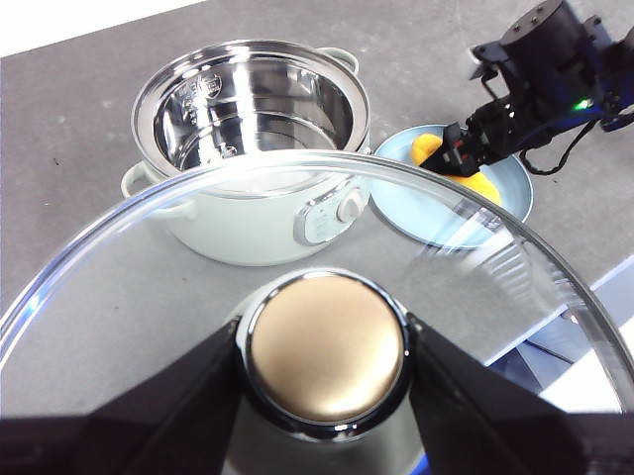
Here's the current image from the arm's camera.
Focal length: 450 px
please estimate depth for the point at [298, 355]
9.9 cm.
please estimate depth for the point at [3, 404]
41.5 cm.
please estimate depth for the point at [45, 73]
69.7 cm.
